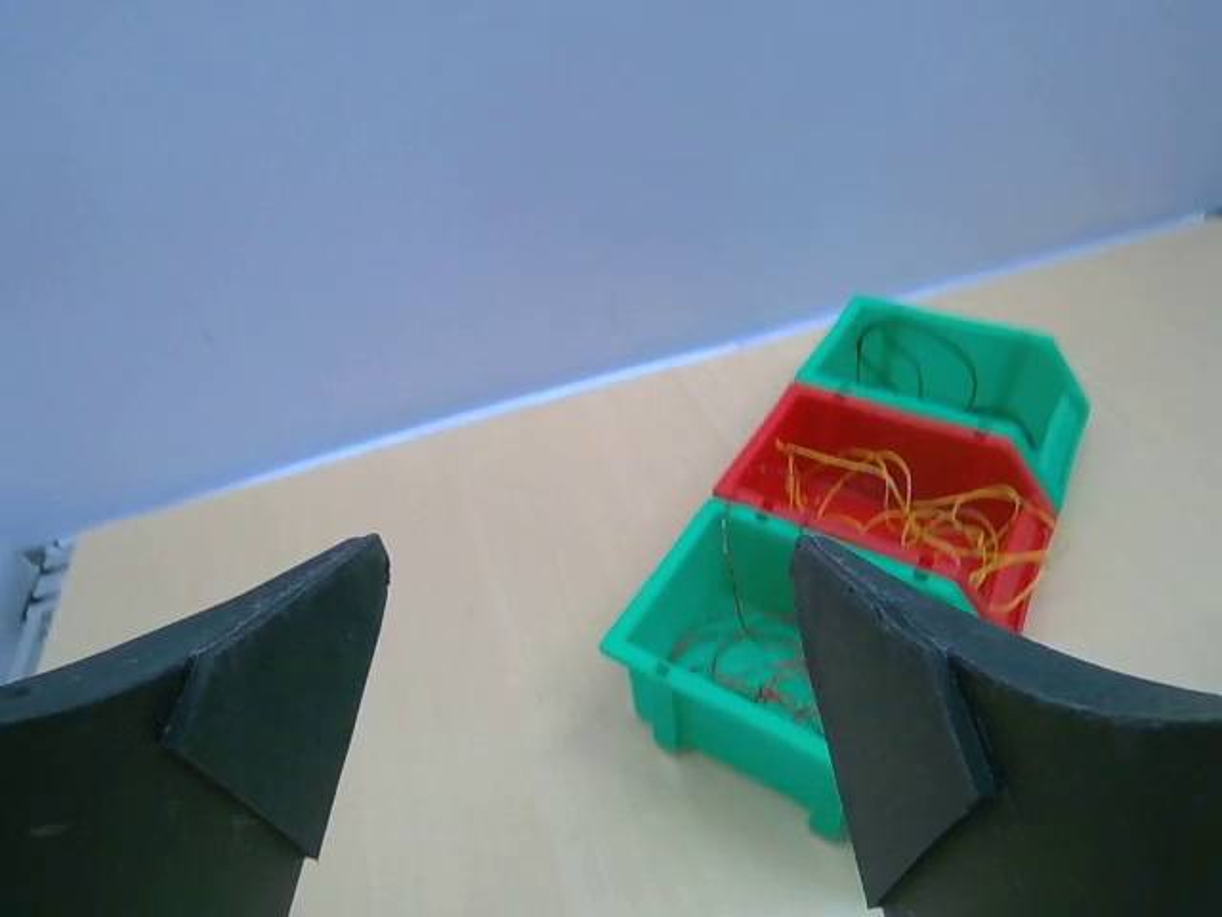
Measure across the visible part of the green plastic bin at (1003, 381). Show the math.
True size ≈ 17.9 cm
Edge pixels: (842, 317), (1080, 435)
Apparent size = √((1080 - 842)² + (435 - 317)²) = 266 px
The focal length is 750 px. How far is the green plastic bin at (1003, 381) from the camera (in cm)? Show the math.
Distance from the camera = focal length · true size / apparent size = 750 · 17.9 / 266 = 50.5 cm
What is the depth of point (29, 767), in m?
0.061
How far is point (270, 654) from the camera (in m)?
0.102
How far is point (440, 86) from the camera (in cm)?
47.6
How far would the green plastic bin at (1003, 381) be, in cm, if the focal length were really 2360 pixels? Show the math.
Distance from the camera = focal length · true size / apparent size = 2360 · 17.9 / 266 = 158.8 cm
